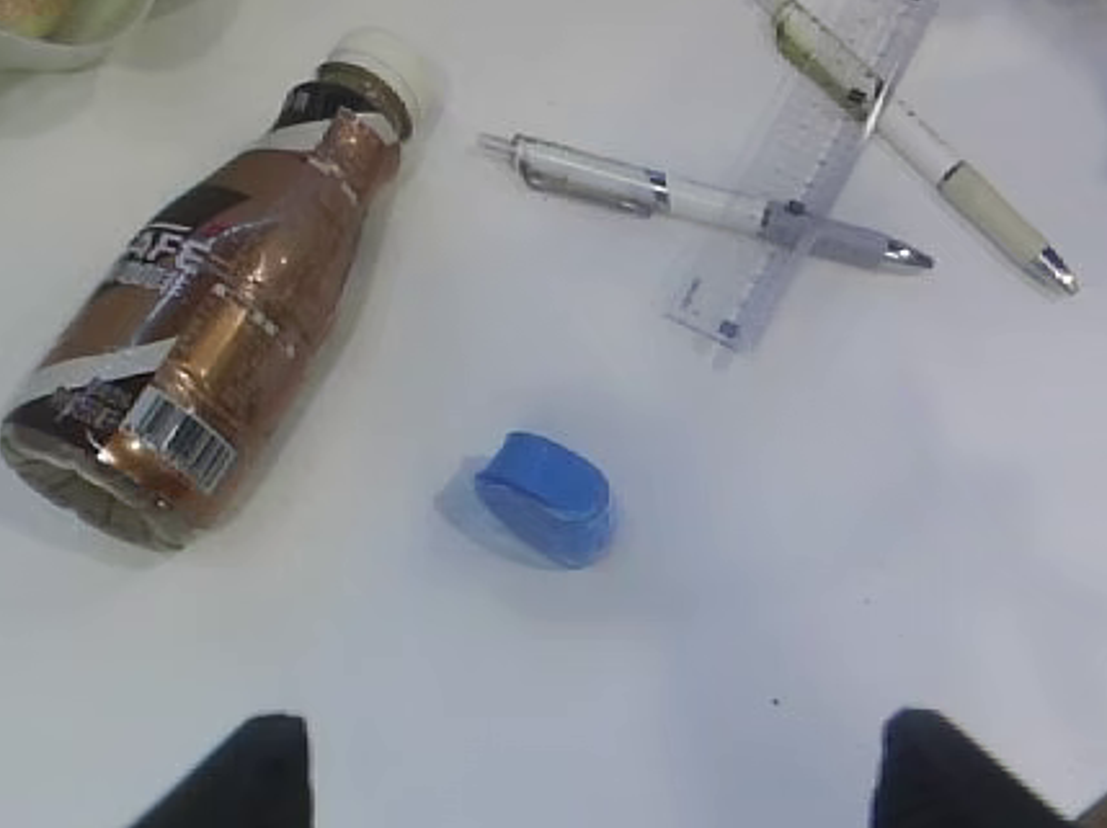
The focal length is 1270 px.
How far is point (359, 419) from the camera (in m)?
0.376
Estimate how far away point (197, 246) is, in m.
0.329
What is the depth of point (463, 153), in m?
0.413
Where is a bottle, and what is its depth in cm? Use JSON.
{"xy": [140, 426], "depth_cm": 30.8}
